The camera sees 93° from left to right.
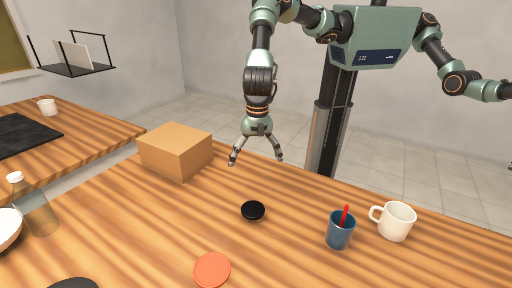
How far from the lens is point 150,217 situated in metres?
0.83

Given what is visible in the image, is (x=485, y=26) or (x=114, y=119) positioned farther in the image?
(x=485, y=26)

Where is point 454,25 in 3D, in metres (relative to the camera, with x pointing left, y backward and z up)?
(-1.880, -2.308, 1.122)

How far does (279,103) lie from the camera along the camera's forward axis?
3593mm

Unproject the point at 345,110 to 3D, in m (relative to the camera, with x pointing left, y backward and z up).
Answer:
(-0.507, -1.380, 0.190)

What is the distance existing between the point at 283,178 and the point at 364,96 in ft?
7.90

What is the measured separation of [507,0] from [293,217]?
2786mm

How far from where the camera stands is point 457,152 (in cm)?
276.5

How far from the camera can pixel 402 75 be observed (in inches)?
105.92

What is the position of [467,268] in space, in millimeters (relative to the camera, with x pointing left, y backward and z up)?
(-610, -703, -359)

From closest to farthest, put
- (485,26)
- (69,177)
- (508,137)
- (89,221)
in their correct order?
(89,221) → (69,177) → (485,26) → (508,137)

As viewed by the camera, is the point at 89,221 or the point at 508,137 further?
the point at 508,137

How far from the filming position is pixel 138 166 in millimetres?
1072

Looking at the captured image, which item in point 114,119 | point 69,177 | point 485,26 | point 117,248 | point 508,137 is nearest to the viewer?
point 117,248

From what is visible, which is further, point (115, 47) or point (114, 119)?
point (115, 47)

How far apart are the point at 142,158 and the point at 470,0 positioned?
2.99 m

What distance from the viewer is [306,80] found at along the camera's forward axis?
3241 millimetres

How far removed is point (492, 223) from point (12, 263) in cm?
283.4

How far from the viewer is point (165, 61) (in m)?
3.62

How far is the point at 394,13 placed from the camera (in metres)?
0.96

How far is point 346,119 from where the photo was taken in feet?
4.65

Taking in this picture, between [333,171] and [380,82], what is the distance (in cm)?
177.0

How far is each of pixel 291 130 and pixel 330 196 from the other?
88.55 inches
